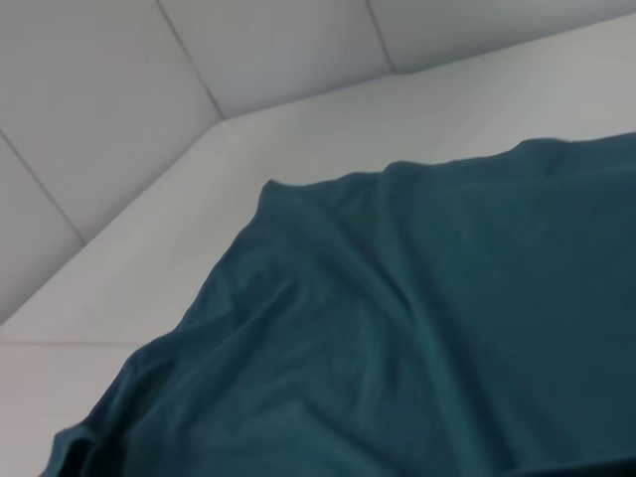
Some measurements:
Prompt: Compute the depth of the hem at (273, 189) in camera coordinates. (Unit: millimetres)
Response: 741

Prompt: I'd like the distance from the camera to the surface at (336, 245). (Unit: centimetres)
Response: 57.9

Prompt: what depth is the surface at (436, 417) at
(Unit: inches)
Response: 14.8

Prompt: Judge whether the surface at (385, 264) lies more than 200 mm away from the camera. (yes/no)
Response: yes

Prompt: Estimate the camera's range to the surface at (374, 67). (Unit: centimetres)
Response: 95.0

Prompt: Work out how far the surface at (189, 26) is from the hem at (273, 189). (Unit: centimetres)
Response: 48.8

